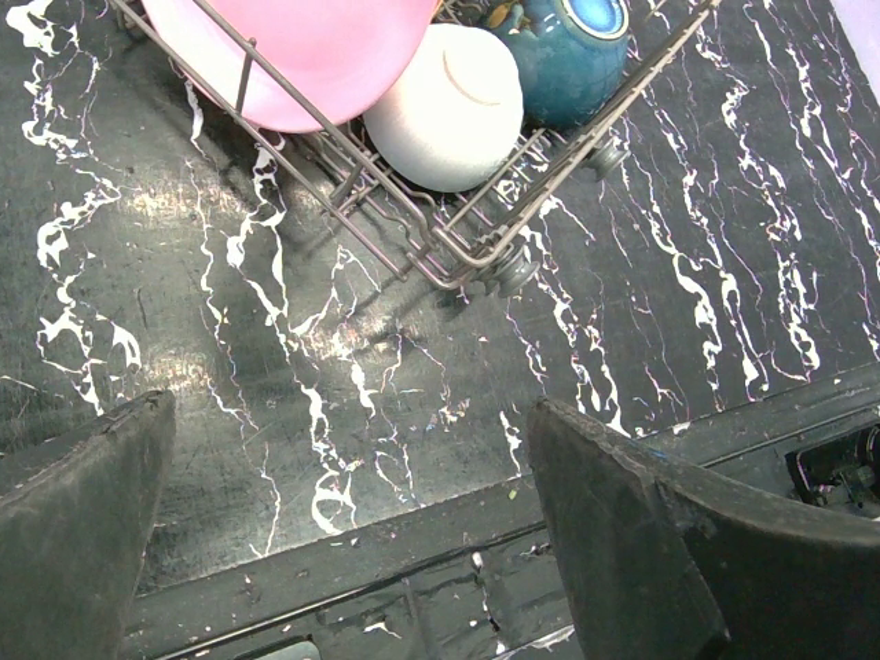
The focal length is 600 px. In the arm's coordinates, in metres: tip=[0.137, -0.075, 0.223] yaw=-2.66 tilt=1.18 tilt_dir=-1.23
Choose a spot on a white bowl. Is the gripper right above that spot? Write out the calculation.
White bowl: pixel (443, 123)
Going straight down, the gripper lands at: (235, 464)
Gap right in the picture ≈ 0.110 m
Gap up in the picture ≈ 0.211 m
Picture right, in the arm's axes = (cos(yaw), sin(yaw)) = (cos(-2.66), sin(-2.66)) = (-0.886, -0.463)
Picture up, in the arm's axes = (-sin(yaw), cos(yaw)) = (0.463, -0.886)
Move = gap right * picture right + gap up * picture up = 0.110 * (-0.886, -0.463) + 0.211 * (0.463, -0.886) = (0.000, -0.238) m
New position = tip + move = (0.137, -0.075) + (0.000, -0.238) = (0.137, -0.313) m
Distance to move = sqrt(0.000^2 + (-0.238)^2) = 0.238 m
Lined up (within 0.02 m)? 0.238 >= 0.02, so no
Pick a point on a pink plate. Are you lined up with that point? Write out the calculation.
Pink plate: pixel (337, 44)
Going straight down, the gripper lands at: (235, 464)
Gap right in the picture ≈ 0.035 m
Gap up in the picture ≈ 0.237 m
Picture right, in the arm's axes = (cos(yaw), sin(yaw)) = (cos(-2.66), sin(-2.66)) = (-0.886, -0.463)
Picture up, in the arm's axes = (-sin(yaw), cos(yaw)) = (0.463, -0.886)
Move = gap right * picture right + gap up * picture up = 0.035 * (-0.886, -0.463) + 0.237 * (0.463, -0.886) = (0.079, -0.226) m
New position = tip + move = (0.137, -0.075) + (0.079, -0.226) = (0.216, -0.301) m
Distance to move = sqrt(0.079^2 + (-0.226)^2) = 0.239 m
Lined up (within 0.02 m)? 0.239 >= 0.02, so no
